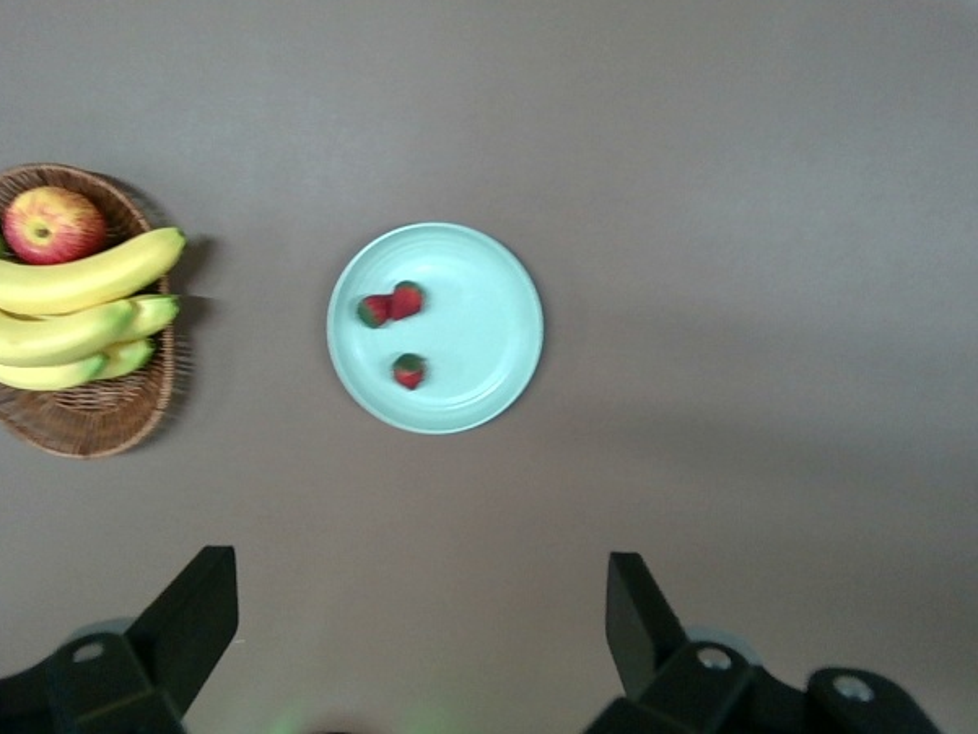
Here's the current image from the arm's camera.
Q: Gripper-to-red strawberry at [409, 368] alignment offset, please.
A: 4.0 centimeters to the left / 0.7 centimeters up
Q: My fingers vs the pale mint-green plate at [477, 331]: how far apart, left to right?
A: 2.4 centimeters to the right
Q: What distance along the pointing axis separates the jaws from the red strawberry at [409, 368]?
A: approximately 43.1 centimeters
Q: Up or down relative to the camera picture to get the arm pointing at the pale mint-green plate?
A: up
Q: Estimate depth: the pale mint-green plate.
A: approximately 60.2 centimeters
